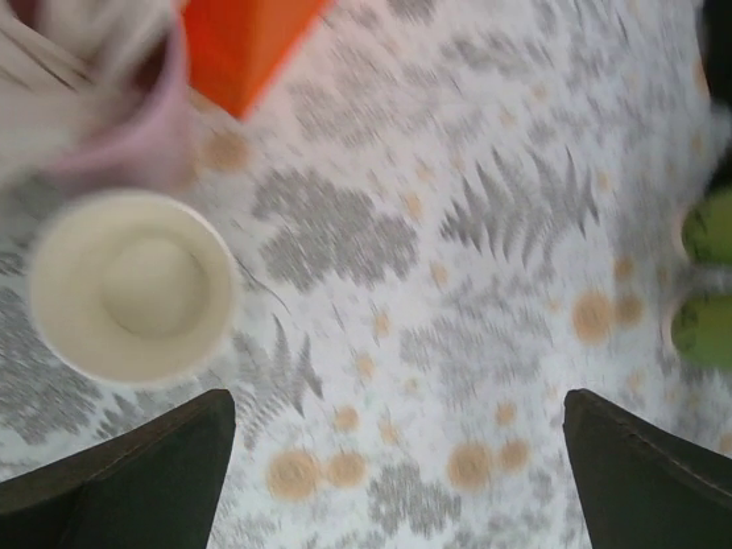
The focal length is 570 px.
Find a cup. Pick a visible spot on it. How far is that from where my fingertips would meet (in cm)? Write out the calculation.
Where the fingertips would meet: pixel (401, 394), depth ≈ 14.9 cm
Cup: pixel (133, 280), depth ≈ 34.6 cm
Forward = object depth − fingertip depth = 34.6 − 14.9 = 19.7 cm
Right of the fingertips ≈ -16.7 cm
Down from the fingertips ≈ -4.5 cm
Total distance = √(forward² + right² + down²) = √(19.7² + (-16.7)² + (-4.5)²) = 26.2 cm
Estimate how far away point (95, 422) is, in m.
0.379
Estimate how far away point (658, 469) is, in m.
0.094
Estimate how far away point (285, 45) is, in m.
0.370
